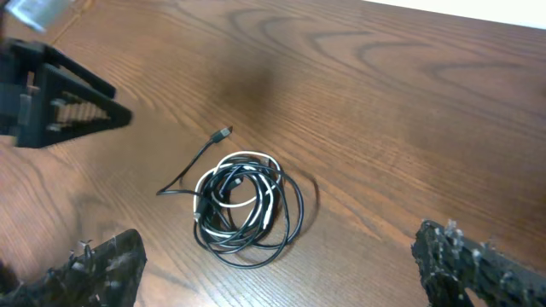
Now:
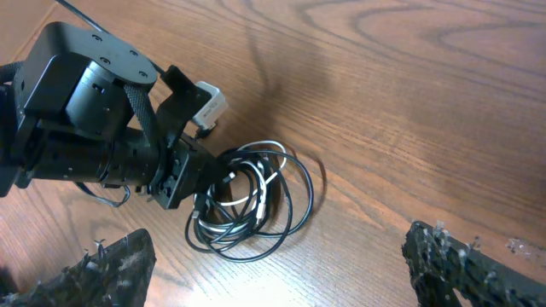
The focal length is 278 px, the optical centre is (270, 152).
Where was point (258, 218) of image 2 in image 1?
[265, 223]
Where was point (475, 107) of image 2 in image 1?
[466, 135]
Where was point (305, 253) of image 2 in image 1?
[308, 261]
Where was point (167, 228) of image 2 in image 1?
[175, 232]
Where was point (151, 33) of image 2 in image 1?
[169, 50]
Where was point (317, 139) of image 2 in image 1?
[323, 156]
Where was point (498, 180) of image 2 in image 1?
[486, 200]
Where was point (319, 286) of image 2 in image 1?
[320, 293]
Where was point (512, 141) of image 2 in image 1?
[498, 167]
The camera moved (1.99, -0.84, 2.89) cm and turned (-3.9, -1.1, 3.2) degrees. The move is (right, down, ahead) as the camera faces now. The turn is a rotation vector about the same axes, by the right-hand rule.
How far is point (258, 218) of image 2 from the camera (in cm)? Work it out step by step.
In image 1: (265, 223)
Lens distortion: small
With the camera's turn undone = (265, 223) rotated by (3.9, 1.1, -3.2) degrees = (274, 203)
Parallax in x = 274 - 258 = 16 px
Pixels from centre = 274 - 270 = 4 px
Depth = (focal length * move right - pixels from centre * move ahead) / parallax = (278 * 1.99 - 4 * 2.89) / 16 = (553.22 - 11.56) / 16 = 541.66 / 16 = 33.9 cm
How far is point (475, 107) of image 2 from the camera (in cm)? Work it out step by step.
In image 1: (466, 135)
Lens distortion: small
With the camera's turn undone = (466, 135) rotated by (3.9, 1.1, -3.2) degrees = (474, 104)
Parallax in y = 104 - 107 = -3 px, too small to triangulate
Depth ~ 30.2 cm
